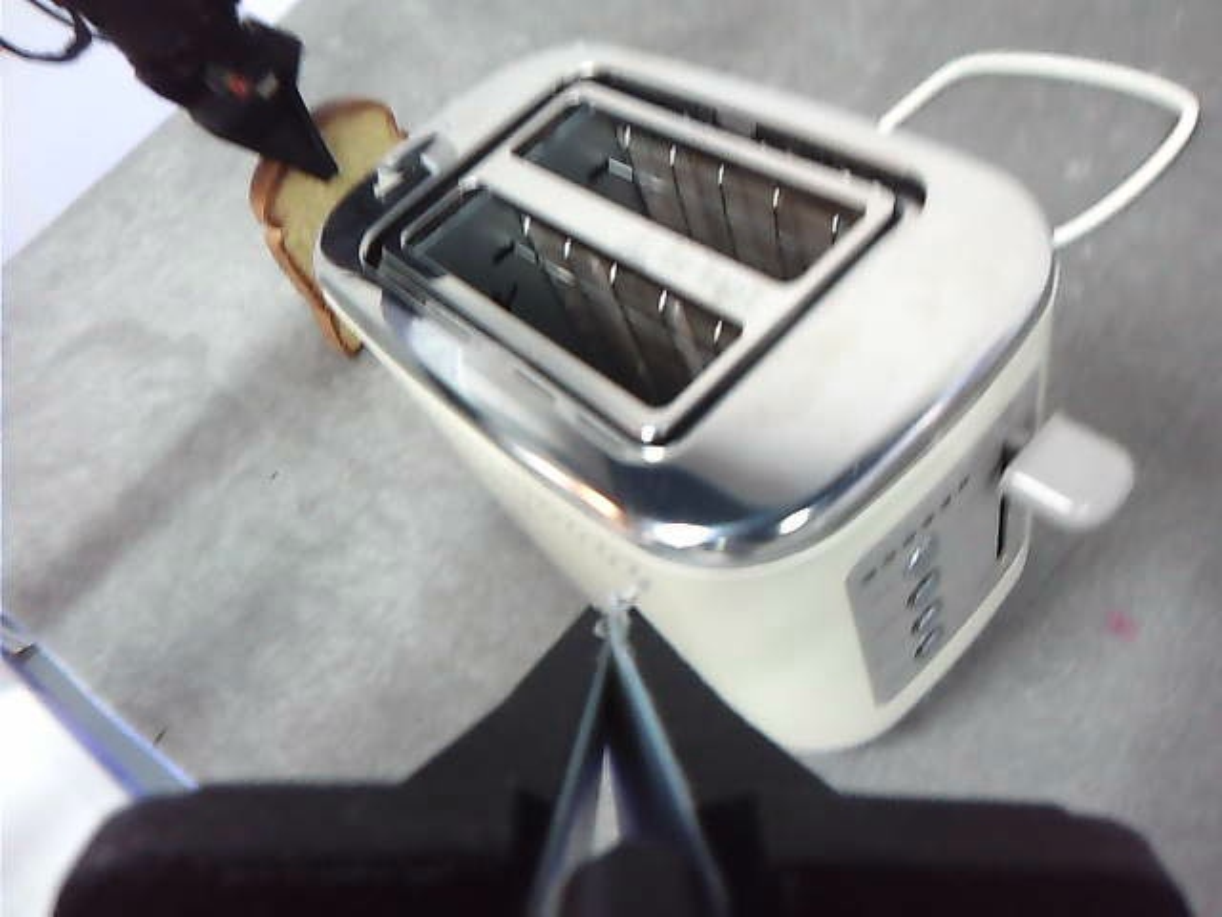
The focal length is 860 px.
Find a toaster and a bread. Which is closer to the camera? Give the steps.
Toaster: at (722, 323), depth ≈ 24.3 cm
Bread: at (291, 201), depth ≈ 50.0 cm
Compare the depths: 24.3 < 50.0
Closer to the camera: toaster
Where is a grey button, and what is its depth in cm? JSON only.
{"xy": [930, 639], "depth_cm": 29.0}
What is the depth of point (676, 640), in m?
0.282
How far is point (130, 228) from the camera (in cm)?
76.5
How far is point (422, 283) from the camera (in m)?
0.286
